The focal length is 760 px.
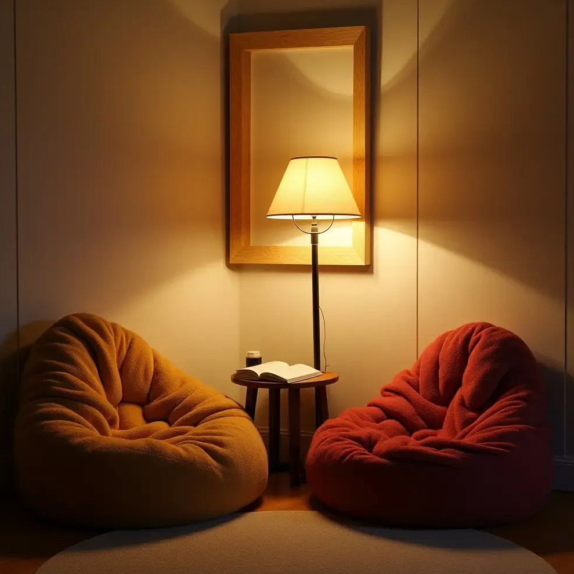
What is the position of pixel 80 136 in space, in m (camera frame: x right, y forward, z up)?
(-0.85, 3.13, 0.62)

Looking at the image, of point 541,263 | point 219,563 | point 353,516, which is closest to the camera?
point 219,563

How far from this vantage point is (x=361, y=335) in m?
3.61

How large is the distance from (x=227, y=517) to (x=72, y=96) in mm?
1772

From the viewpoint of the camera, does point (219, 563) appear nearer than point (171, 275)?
Yes

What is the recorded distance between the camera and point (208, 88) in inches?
146

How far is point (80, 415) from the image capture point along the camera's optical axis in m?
2.77

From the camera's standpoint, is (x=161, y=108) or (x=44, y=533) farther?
(x=161, y=108)

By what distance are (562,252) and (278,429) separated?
1.47m

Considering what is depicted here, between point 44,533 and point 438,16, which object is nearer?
point 44,533

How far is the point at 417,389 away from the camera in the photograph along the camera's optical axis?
3.27 m

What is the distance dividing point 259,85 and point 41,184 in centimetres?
129

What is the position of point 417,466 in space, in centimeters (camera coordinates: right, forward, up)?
(44, 259, -61)

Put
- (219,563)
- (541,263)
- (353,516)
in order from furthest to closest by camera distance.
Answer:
(541,263)
(353,516)
(219,563)

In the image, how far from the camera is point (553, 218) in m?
3.20

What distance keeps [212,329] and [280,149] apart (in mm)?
951

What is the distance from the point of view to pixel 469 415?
3.00m

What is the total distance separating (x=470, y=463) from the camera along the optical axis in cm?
259

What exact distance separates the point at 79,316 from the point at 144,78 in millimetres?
1128

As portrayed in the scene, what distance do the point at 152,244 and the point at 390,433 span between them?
1.35 m

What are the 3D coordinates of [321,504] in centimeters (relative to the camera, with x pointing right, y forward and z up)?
(13, 293, -84)

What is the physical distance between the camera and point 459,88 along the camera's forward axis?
3.38 meters

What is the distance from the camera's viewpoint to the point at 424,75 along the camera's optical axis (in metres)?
3.45
